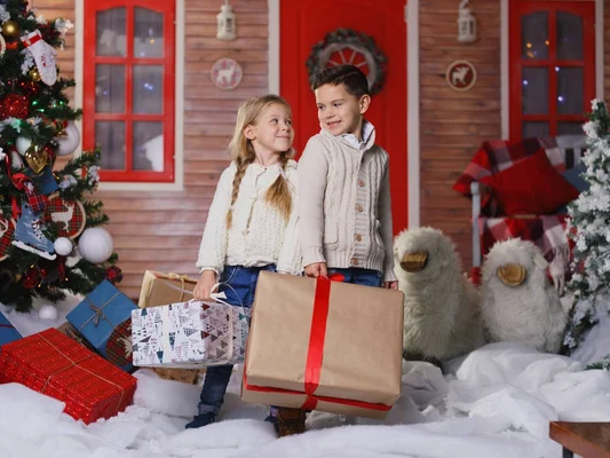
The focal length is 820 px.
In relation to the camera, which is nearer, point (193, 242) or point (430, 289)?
point (430, 289)

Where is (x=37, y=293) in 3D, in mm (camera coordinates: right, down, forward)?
(-1140, 275, 3474)

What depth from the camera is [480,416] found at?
243 cm

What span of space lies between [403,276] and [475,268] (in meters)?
1.41

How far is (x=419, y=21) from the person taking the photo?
18.4 feet

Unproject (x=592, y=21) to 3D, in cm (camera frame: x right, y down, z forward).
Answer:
(201, -145, 573)

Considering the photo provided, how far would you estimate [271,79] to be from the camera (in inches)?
216

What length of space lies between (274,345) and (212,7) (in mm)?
3941

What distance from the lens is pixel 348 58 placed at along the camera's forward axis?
5.52 metres

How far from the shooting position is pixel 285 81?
5.53m

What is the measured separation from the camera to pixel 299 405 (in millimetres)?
2088

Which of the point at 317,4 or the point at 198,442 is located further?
the point at 317,4

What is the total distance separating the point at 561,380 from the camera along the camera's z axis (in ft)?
9.41

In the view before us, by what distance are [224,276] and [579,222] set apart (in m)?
1.56

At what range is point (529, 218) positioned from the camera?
4.79 meters

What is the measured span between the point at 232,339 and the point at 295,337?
0.29 meters

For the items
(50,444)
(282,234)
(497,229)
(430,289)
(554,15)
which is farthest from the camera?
(554,15)

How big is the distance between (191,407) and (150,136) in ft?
10.4

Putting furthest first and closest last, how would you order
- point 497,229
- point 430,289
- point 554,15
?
point 554,15 > point 497,229 > point 430,289

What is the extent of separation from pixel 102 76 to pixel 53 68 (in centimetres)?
214

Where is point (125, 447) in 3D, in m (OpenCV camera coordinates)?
(-0.49, 0.59, 2.21)

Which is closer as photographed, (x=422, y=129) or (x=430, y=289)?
(x=430, y=289)

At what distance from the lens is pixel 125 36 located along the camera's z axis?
18.0 feet
